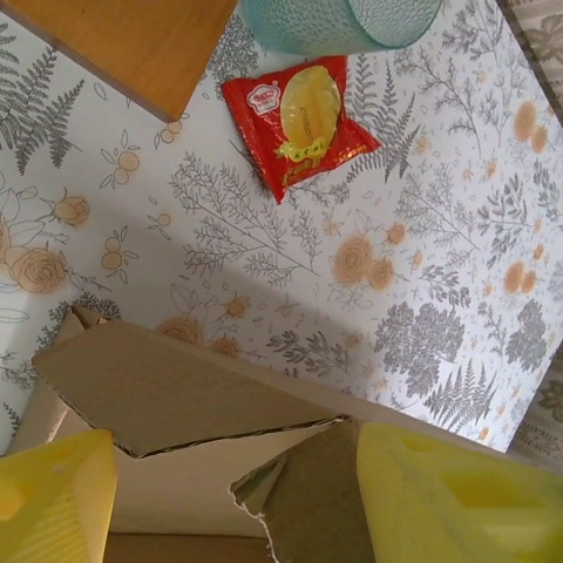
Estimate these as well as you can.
If the red snack packet at (298, 131)'s image x-coordinate (increasing rightward) were mistakenly reported using the wooden block at (149, 47)'s, would the value be too large or too small? too small
To back away from the wooden block at (149, 47), should the gripper move toward the left or right side of the image? right
